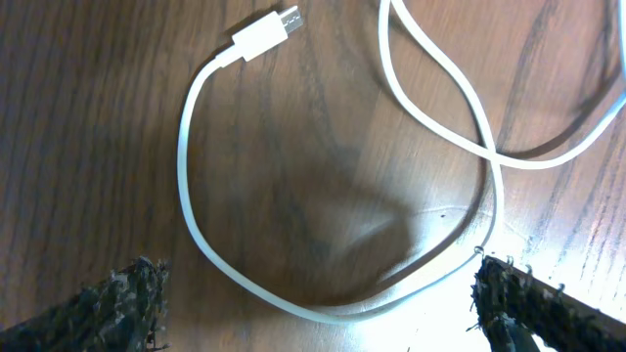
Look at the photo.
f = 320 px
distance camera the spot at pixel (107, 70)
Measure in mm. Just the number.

110

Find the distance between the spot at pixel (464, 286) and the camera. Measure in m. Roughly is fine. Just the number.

0.12

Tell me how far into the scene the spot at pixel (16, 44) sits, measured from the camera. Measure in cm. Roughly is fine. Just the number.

11

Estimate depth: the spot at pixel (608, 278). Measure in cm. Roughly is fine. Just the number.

13

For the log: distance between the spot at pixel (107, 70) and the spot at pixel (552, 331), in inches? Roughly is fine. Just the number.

6

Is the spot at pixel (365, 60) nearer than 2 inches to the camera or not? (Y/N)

N

